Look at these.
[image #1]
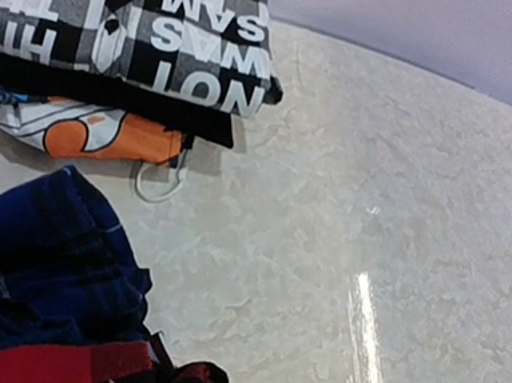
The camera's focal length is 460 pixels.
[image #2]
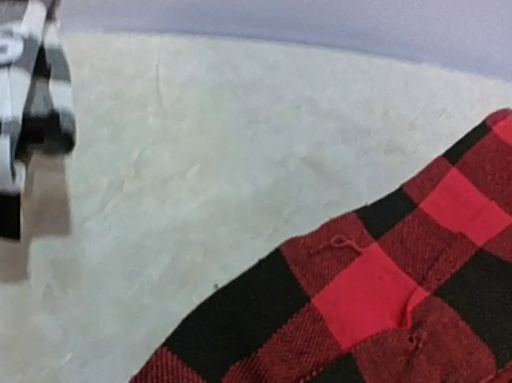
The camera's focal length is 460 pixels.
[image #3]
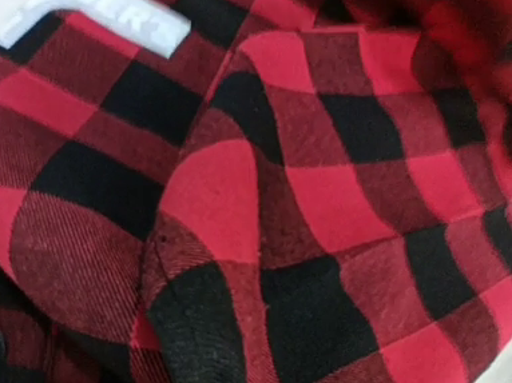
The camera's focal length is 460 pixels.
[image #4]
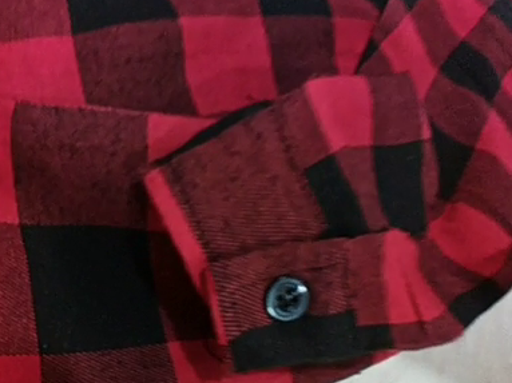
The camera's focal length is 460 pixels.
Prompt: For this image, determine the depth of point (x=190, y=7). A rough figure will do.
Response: 168 mm

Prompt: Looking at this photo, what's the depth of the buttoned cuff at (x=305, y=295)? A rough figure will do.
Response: 119 mm

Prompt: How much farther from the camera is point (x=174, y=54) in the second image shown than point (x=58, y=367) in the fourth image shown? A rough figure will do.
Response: 364 mm

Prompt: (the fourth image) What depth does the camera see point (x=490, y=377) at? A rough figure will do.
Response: 222 mm

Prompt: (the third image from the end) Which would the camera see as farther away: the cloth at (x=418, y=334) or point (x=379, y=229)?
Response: Point (x=379, y=229)

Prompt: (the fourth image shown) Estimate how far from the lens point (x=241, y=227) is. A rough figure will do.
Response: 118 mm

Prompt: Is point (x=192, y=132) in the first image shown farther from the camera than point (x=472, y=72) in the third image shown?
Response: Yep

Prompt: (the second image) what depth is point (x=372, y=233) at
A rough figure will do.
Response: 156 mm

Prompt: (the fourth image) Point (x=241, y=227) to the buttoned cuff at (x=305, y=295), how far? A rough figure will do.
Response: 25 mm

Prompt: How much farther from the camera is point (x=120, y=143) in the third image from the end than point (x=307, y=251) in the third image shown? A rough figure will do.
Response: 204 mm

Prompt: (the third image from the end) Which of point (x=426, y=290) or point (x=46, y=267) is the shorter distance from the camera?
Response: Point (x=426, y=290)

